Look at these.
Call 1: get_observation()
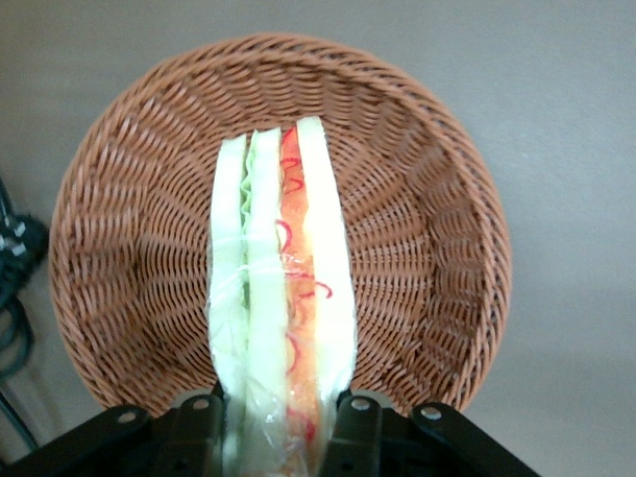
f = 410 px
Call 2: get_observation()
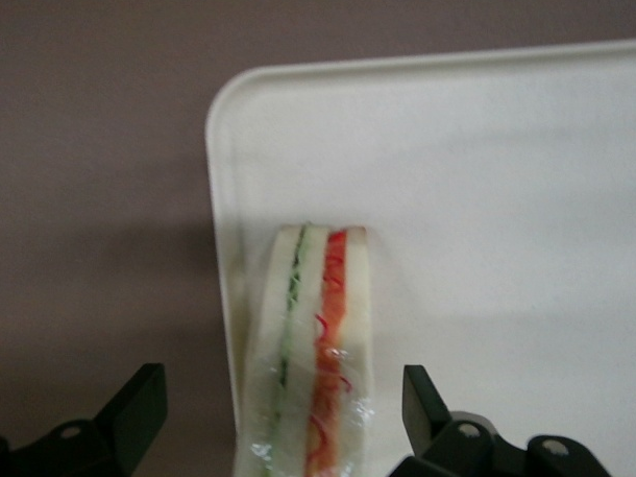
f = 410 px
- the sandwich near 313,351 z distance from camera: 176mm
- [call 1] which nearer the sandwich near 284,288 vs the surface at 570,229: the sandwich near 284,288
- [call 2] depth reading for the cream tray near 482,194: 221mm
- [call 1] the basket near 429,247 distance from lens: 287mm
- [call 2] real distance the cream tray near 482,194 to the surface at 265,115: 126mm
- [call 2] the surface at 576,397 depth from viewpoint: 235mm
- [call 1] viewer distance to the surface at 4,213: 309mm
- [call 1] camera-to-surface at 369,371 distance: 297mm
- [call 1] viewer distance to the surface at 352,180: 279mm
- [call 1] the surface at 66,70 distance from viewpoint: 303mm
